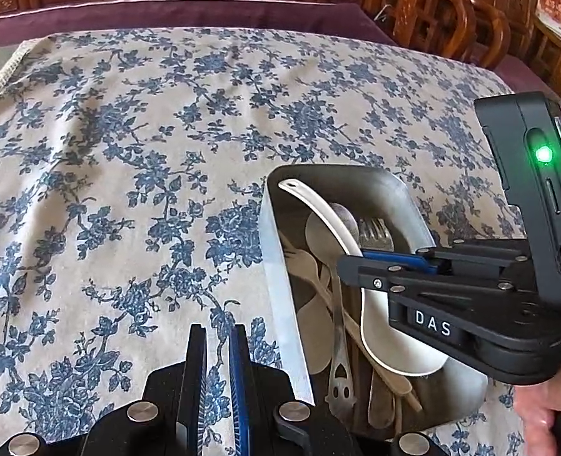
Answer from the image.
[INFO] the tablecloth near x=94, y=222-point x=421, y=158 closer to camera: The tablecloth near x=94, y=222
[INFO] the tablecloth near x=94, y=222 distance from the tray near x=281, y=278: 167 millimeters
[INFO] camera-to-tray near x=281, y=278 distance: 246 millimeters
